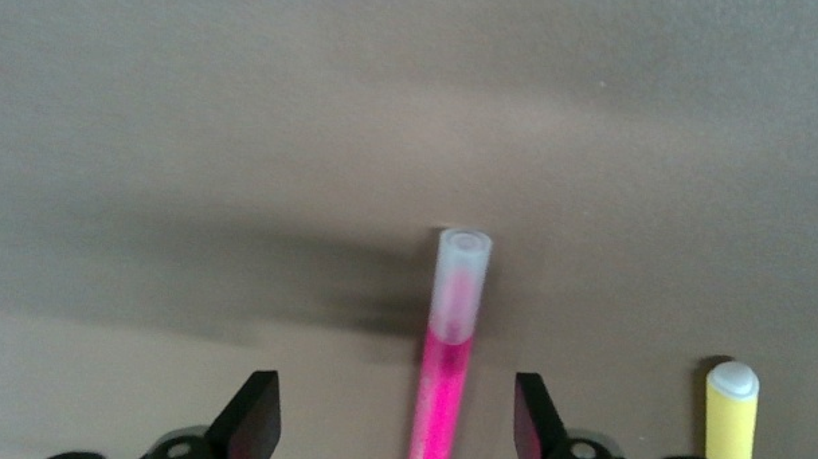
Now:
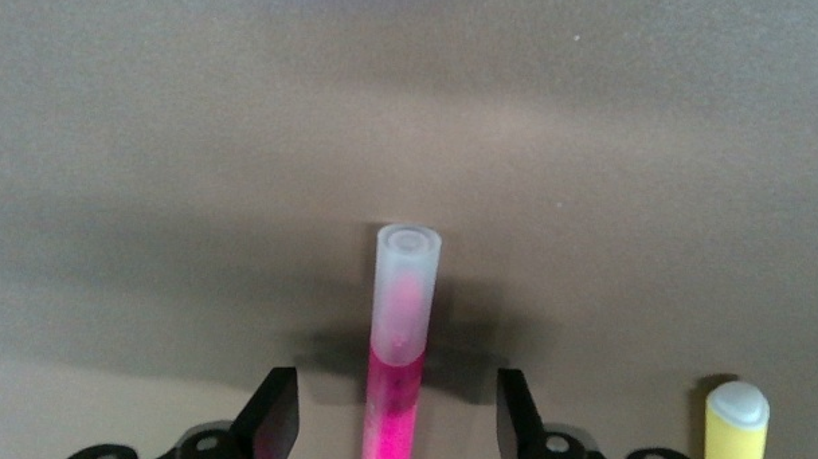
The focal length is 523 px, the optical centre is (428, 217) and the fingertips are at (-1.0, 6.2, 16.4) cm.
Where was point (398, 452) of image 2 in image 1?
[446, 421]
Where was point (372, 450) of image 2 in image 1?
[425, 418]
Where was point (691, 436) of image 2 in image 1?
[693, 409]
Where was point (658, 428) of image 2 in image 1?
[665, 403]
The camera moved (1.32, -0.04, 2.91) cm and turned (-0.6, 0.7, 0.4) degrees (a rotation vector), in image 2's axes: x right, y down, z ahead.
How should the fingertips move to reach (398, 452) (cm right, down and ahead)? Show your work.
Match in image 1: (446, 421)
Lens distortion: small
Without the rotation = (446, 421) rotated by (0.6, -0.7, -0.4) degrees = (441, 415)
Parallax in x = 441 - 398 = 43 px
Pixels from centre = 441 - 428 = 13 px
Depth = (focal length * move right - pixels from centre * move ahead) / parallax = (523 * 1.32 - 13 * 2.91) / 43 = (690.36 - 37.83) / 43 = 652.53 / 43 = 15.2 cm
Right of the camera = (x - centre x) * depth / focal length = (398 - 428) * 15.2 / 523 = -0.9 cm
Down from the camera = (y - centre y) * depth / focal length = (452 - 217) * 15.2 / 523 = 6.8 cm
Offset = (right, down, depth) - fingertips = (-0.9, 6.8, 15.2) - (-1.0, 6.2, 16.4) = (0.1, 0.6, -1.2) cm
Would the fingertips close on that exact spot? yes
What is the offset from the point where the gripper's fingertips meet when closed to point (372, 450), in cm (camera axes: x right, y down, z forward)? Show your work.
Match in image 1: (425, 418)
Lens distortion: small
Without the rotation = (425, 418) rotated by (0.6, -0.7, -0.4) degrees = (420, 412)
Parallax in x = 420 - 372 = 48 px
Pixels from centre = 420 - 428 = -8 px
Depth = (focal length * move right - pixels from centre * move ahead) / parallax = (523 * 1.32 - (-8) * 2.91) / 48 = (690.36 - (-23.28)) / 48 = 713.64 / 48 = 14.9 cm
Right of the camera = (x - centre x) * depth / focal length = (372 - 428) * 14.9 / 523 = -1.6 cm
Down from the camera = (y - centre y) * depth / focal length = (450 - 217) * 14.9 / 523 = 6.6 cm
Offset = (right, down, depth) - fingertips = (-1.6, 6.6, 14.9) - (-1.0, 6.2, 16.4) = (-0.6, 0.4, -1.5) cm
Would the fingertips close on that exact spot? yes
